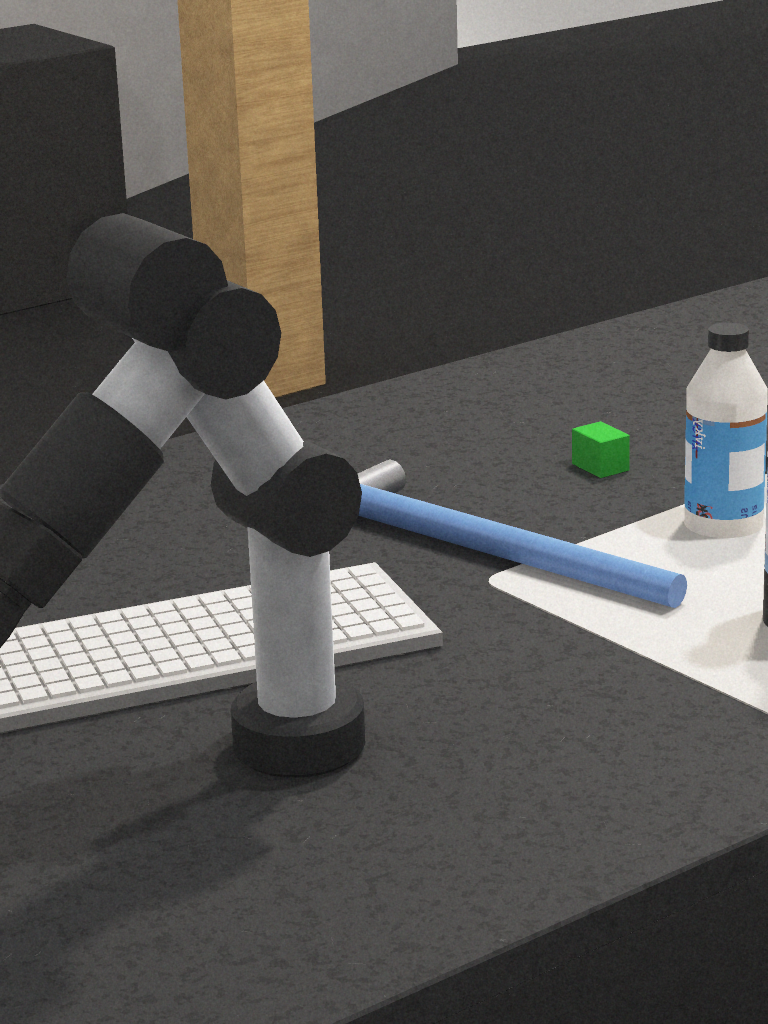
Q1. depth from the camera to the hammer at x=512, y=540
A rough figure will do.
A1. around 1.7 m

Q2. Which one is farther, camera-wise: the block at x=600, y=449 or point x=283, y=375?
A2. point x=283, y=375

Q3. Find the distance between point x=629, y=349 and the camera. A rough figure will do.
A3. around 2.2 m

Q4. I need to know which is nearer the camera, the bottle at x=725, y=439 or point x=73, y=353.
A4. the bottle at x=725, y=439

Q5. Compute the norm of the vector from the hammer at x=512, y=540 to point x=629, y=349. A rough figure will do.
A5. around 0.5 m

